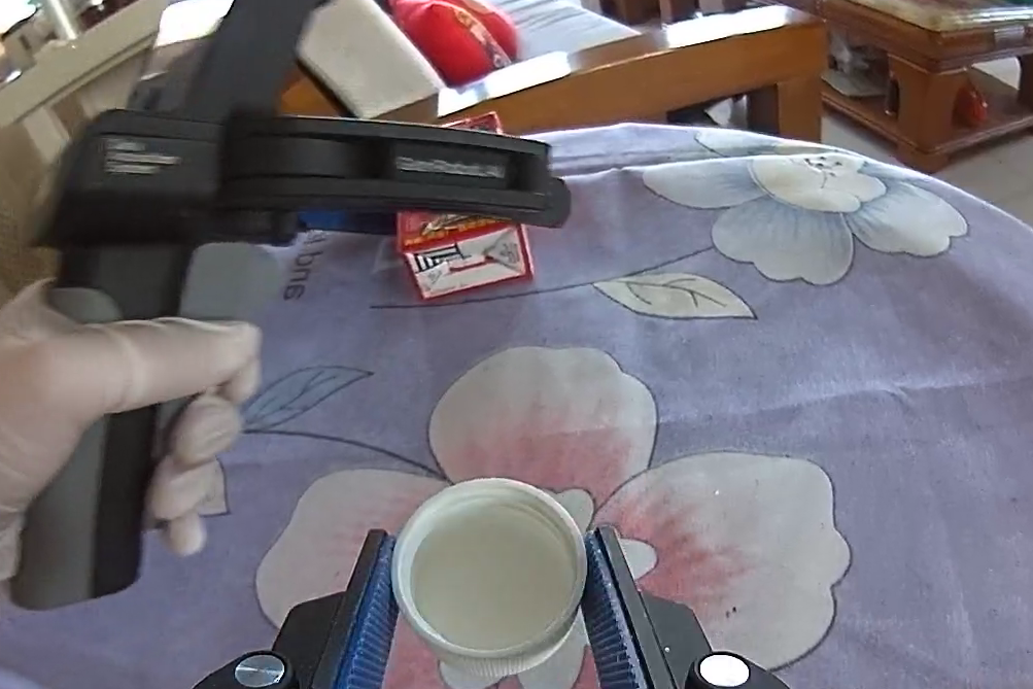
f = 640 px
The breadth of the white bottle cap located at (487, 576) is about 1.4 inches.
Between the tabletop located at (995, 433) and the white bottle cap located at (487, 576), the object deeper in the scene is the tabletop.
